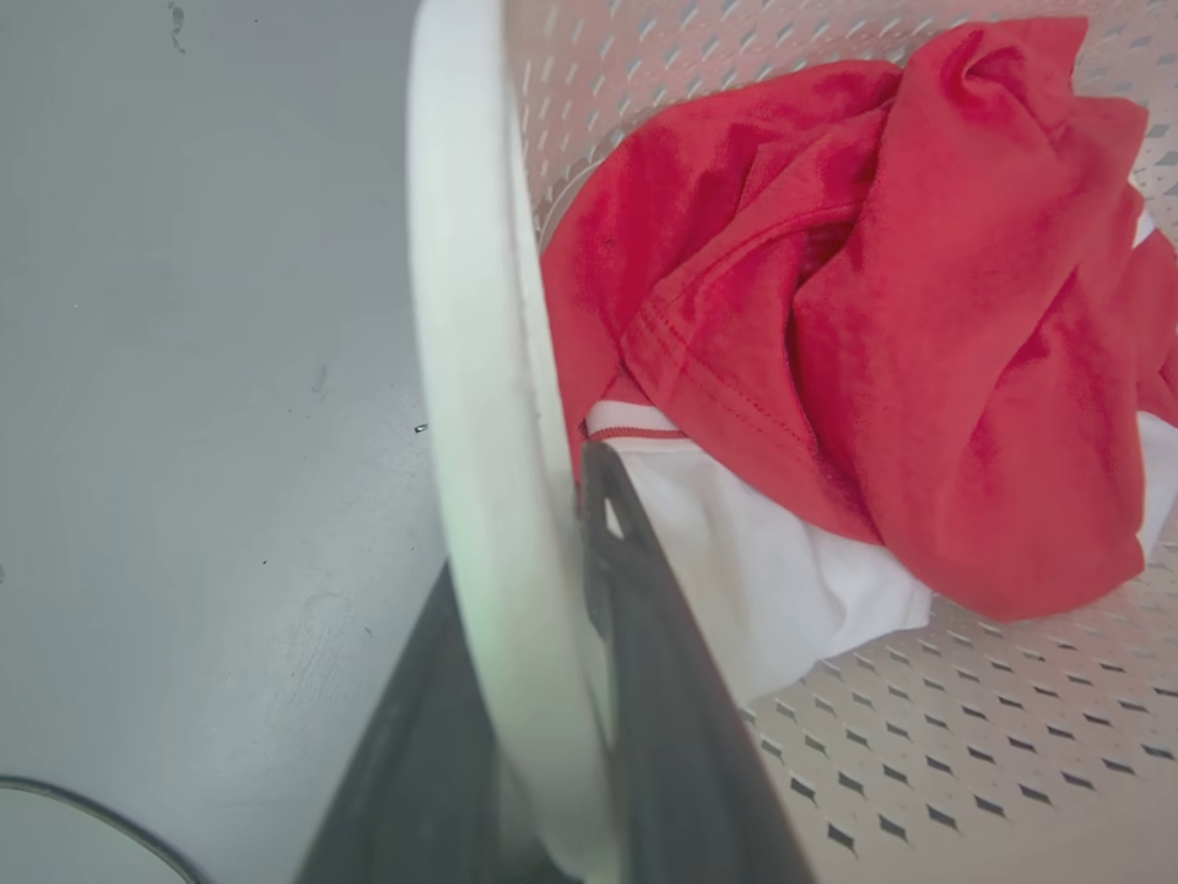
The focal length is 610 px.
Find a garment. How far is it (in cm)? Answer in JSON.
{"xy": [846, 268], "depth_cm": 16.4}
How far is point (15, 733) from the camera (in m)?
0.186
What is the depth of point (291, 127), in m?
0.211
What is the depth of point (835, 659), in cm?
19.4
